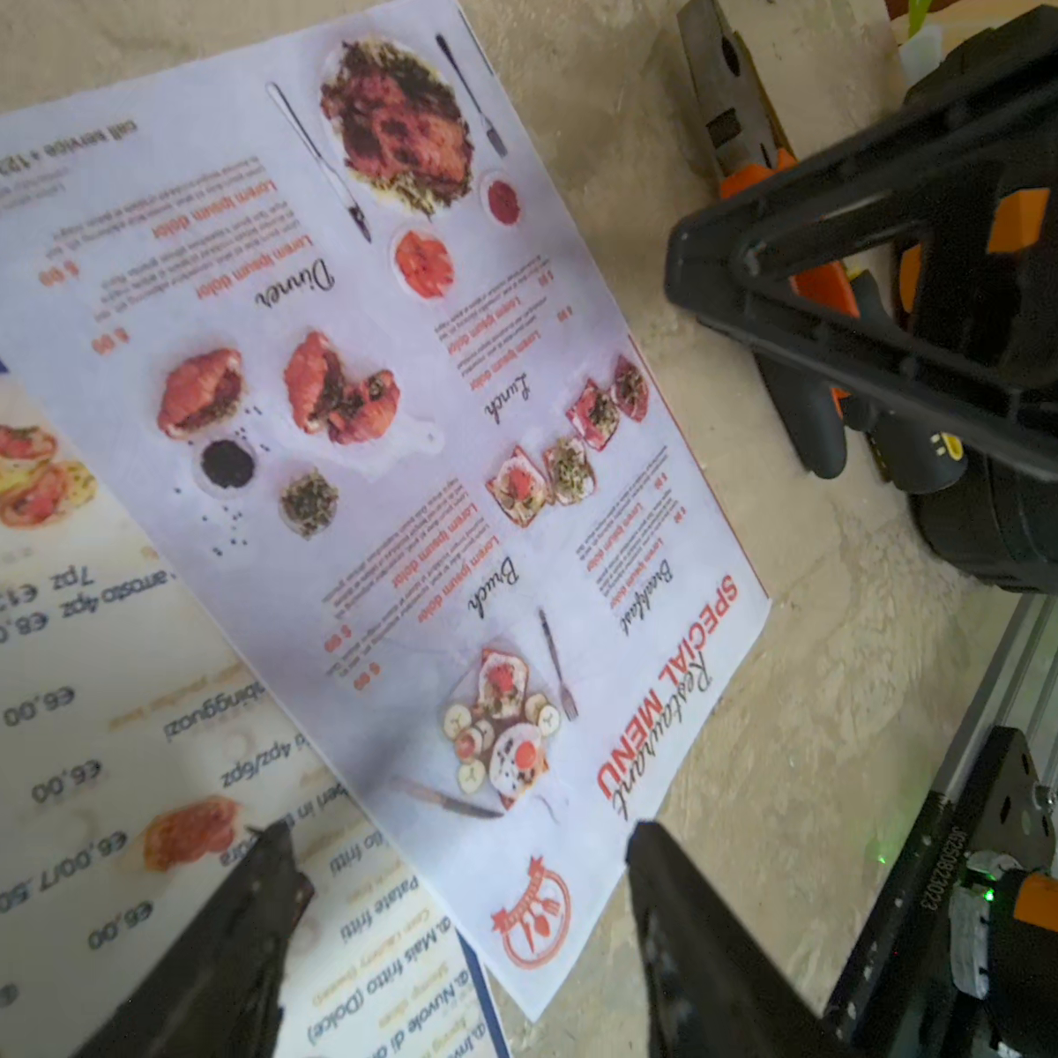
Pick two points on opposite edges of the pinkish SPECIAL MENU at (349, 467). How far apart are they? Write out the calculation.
Actual size ≈ 20.9 cm
Opposite edges: (147, 76), (590, 932)
Size in pixels = √((590 - 147)² + (932 - 76)²) = 964 px
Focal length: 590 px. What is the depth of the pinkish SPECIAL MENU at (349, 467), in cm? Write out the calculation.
Distance = focal length × actual size / size in pixels = 590 × 20.9 / 964 = 12.8 cm
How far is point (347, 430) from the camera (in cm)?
13.2
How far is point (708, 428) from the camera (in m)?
0.203
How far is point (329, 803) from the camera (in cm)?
12.1
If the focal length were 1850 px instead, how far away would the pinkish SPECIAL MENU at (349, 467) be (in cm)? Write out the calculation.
Distance = focal length × actual size / size in pixels = 1850 × 20.9 / 964 = 40.1 cm
